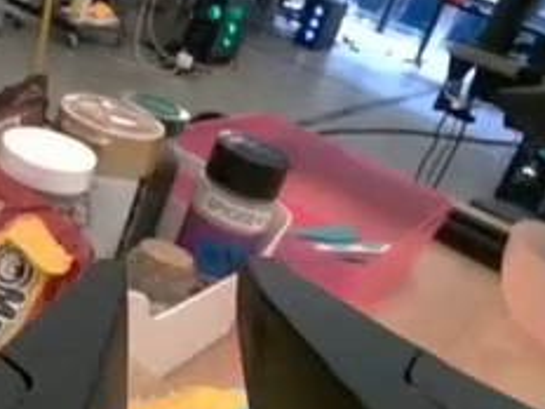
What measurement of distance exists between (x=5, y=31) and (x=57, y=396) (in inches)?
175.46

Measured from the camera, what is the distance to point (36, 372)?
0.07 m

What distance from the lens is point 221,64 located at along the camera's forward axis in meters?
5.09

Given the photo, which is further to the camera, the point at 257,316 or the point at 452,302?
the point at 452,302

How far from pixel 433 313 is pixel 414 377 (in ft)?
1.82

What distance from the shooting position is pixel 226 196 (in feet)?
1.39

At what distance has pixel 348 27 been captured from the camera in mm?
5676

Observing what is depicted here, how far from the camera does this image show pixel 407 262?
0.67 m

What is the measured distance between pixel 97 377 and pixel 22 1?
4.75 metres

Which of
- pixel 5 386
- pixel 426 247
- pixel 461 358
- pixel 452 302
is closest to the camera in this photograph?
pixel 5 386

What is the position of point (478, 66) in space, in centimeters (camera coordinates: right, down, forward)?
(29.4, -20.5, 120.0)

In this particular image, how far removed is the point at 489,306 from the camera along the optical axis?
2.221ft

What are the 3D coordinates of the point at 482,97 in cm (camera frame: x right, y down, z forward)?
(30.4, -16.2, 122.0)

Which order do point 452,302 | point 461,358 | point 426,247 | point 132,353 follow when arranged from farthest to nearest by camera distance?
1. point 426,247
2. point 452,302
3. point 461,358
4. point 132,353

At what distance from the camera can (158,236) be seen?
19.50 inches

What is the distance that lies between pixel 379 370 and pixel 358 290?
0.45 meters

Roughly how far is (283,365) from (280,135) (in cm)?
65.6

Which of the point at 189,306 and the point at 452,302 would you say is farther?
the point at 452,302

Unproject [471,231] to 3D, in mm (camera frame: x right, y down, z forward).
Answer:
(185, 24, 796)

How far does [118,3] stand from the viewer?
4.81m

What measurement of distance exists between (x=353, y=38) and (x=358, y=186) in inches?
201.51

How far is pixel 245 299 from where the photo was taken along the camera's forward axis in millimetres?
103

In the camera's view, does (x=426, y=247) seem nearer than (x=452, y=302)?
No
